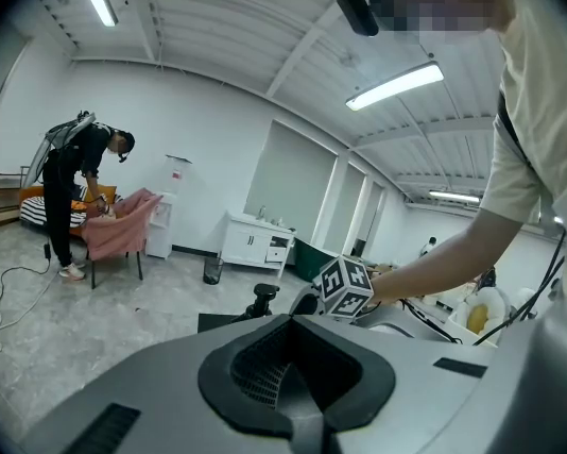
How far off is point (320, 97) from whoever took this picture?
Around 7.1 feet.
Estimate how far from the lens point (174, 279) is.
Around 5.3 feet.
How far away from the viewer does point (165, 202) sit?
Around 6.0 feet.
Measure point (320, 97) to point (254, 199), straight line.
Around 6.7 feet.
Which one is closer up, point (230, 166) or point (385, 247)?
Point (230, 166).
